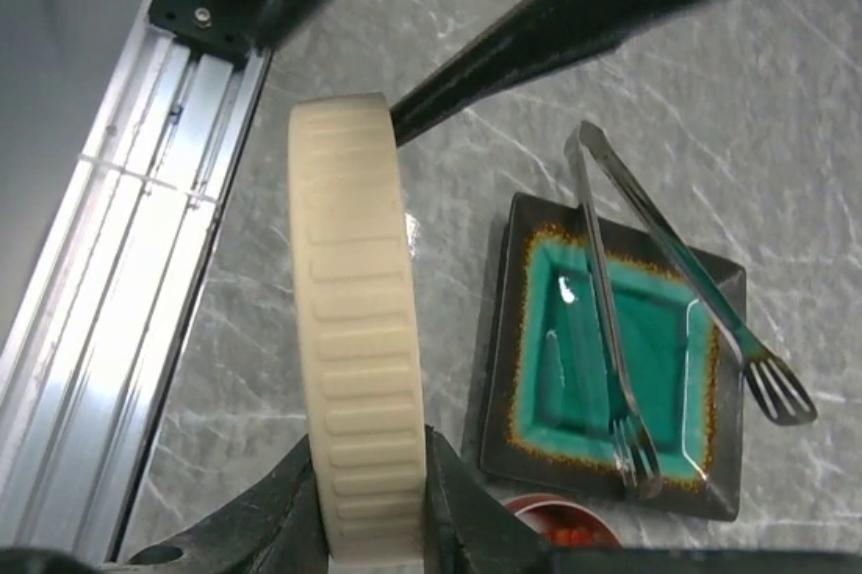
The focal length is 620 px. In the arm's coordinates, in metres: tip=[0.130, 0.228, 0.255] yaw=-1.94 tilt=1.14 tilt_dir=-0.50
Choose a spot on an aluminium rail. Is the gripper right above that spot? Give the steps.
Aluminium rail: at (91, 308)
Where the gripper would land: (377, 443)
Error right in the image ≈ -0.119 m
Error up in the image ≈ 0.104 m
Image right, in the arm's axes = (cos(yaw), sin(yaw)) = (cos(-1.94), sin(-1.94)) = (-0.361, -0.933)
Image up, in the arm's axes = (-sin(yaw), cos(yaw)) = (0.933, -0.361)
Move = error right · image right + error up · image up = -0.119 · (-0.361, -0.933) + 0.104 · (0.933, -0.361) = (0.140, 0.073) m
Target = tip + move = (0.130, 0.228) + (0.140, 0.073) = (0.270, 0.301) m
Length of the move = √(0.140² + 0.073²) = 0.158 m
Lined up (within 0.02 m)? 0.158 ≥ 0.02, so no
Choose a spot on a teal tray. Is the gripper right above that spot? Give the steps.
Teal tray: at (671, 332)
Where the gripper would land: (377, 443)
Error right in the image ≈ 0.294 m
Error up in the image ≈ 0.125 m
Image right, in the arm's axes = (cos(yaw), sin(yaw)) = (cos(-1.94), sin(-1.94)) = (-0.361, -0.933)
Image up, in the arm's axes = (-sin(yaw), cos(yaw)) = (0.933, -0.361)
Move = error right · image right + error up · image up = 0.294 · (-0.361, -0.933) + 0.125 · (0.933, -0.361) = (0.010, -0.319) m
Target = tip + move = (0.130, 0.228) + (0.010, -0.319) = (0.140, -0.091) m
Length of the move = √(0.010² + (-0.319)²) = 0.319 m
Lined up (within 0.02 m)? 0.319 ≥ 0.02, so no
